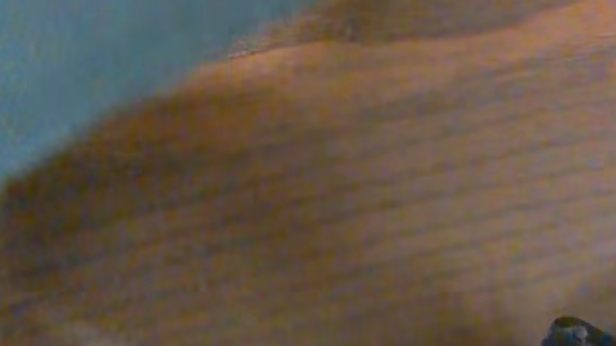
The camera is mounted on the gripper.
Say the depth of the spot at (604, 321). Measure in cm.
I'd estimate 10.9 centimetres.
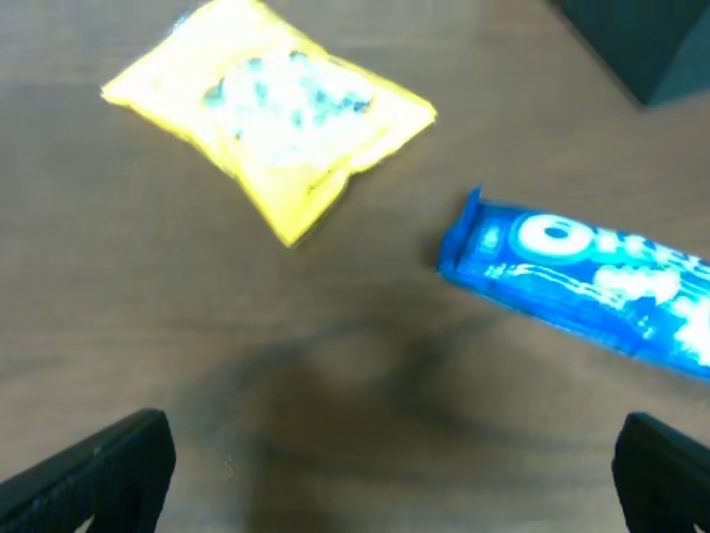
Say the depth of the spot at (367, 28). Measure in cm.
I'd estimate 32.2 centimetres.
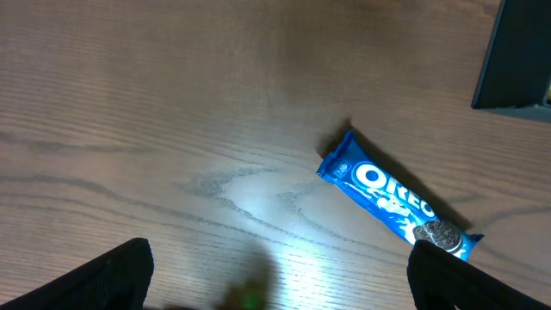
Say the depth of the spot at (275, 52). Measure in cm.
I'd estimate 29.3 centimetres.
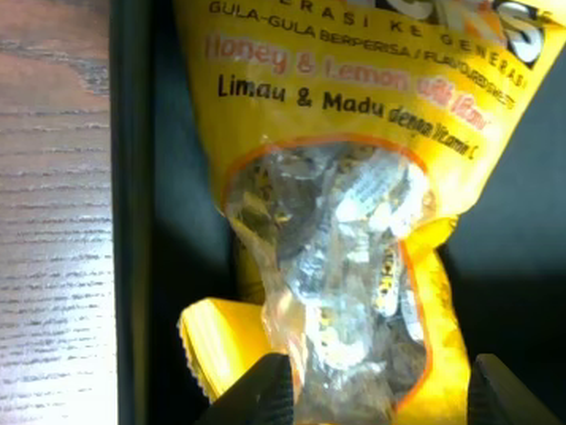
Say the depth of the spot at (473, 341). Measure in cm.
I'd estimate 19.2 centimetres.
